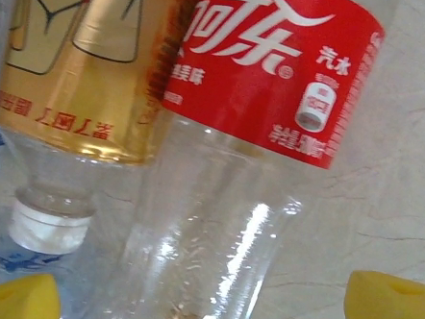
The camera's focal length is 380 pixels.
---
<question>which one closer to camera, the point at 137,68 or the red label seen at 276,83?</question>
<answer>The red label seen at 276,83.</answer>
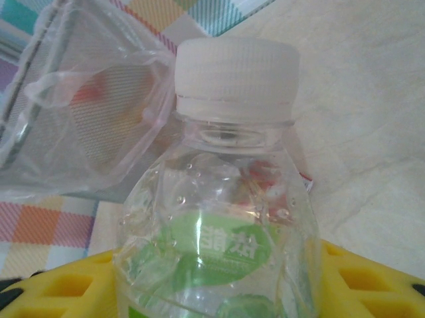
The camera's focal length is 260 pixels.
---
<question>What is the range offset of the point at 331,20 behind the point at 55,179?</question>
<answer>Roughly 12.0cm.</answer>
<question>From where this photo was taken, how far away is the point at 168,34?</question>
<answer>Roughly 58.3cm.</answer>
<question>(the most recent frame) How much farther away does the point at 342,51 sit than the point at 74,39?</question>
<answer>Roughly 12.4cm.</answer>
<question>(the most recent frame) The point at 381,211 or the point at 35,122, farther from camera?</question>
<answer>The point at 381,211.</answer>
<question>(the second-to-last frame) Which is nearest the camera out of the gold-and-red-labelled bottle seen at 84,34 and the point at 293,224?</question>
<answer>The gold-and-red-labelled bottle seen at 84,34.</answer>
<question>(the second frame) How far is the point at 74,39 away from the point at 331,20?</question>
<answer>Roughly 34.1cm.</answer>
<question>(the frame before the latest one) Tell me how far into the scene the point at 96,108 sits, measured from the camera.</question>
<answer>Roughly 12.0cm.</answer>
